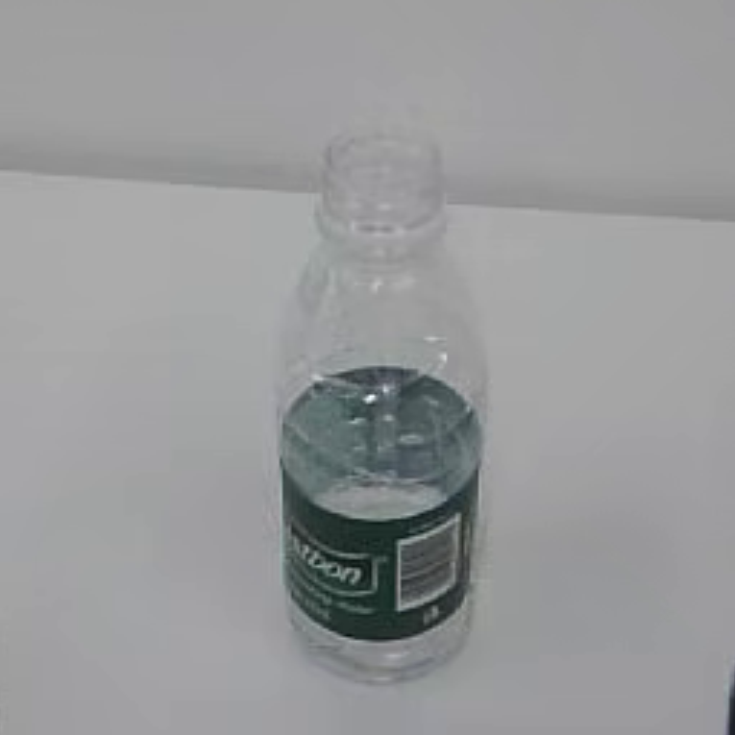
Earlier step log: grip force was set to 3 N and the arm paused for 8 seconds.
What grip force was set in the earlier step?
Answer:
The grip force was set to 3 N.
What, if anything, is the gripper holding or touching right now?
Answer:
The gripper does not appear to be holding or touching anything.
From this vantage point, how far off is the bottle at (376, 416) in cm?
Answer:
37 cm.
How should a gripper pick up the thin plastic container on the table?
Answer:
Grip it gently around the middle and keep it upright, since thin plastic crushes easily and it has no cap.
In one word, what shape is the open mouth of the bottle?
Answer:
Round
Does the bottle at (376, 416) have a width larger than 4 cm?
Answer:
Yes.
